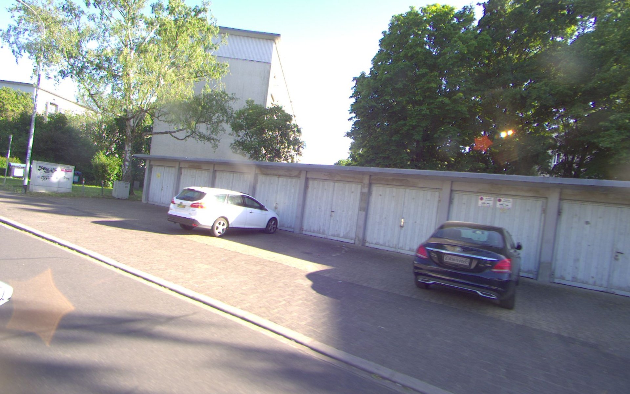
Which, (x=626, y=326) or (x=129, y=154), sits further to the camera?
(x=129, y=154)

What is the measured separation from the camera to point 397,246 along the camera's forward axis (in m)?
11.4

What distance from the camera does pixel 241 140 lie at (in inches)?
1000

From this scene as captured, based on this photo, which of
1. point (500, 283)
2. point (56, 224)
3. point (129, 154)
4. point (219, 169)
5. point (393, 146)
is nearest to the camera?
point (500, 283)

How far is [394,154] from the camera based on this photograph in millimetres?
19985

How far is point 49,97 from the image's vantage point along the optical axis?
65631mm

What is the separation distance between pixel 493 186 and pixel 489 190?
0.15m

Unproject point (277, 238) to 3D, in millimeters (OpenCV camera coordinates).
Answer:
(-1419, 1154, 11913)

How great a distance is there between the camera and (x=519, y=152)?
57.2 feet

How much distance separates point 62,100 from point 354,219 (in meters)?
82.3

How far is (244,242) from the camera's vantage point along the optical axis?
10.3m

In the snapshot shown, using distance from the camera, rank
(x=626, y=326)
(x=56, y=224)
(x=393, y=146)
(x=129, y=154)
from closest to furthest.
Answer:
(x=626, y=326)
(x=56, y=224)
(x=393, y=146)
(x=129, y=154)

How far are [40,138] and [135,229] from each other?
106ft

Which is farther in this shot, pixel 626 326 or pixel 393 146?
pixel 393 146

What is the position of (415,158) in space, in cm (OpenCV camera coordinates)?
(681, -311, 2228)

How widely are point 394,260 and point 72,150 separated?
37.0 meters

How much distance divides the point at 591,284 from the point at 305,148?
18093 millimetres

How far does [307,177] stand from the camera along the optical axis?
44.1 feet

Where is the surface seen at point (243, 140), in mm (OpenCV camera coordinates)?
(-5903, -5037, 26089)

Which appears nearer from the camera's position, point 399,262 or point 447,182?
point 399,262

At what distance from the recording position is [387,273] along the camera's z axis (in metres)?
8.17

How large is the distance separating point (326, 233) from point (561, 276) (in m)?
7.54

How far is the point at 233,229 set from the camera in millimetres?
10860
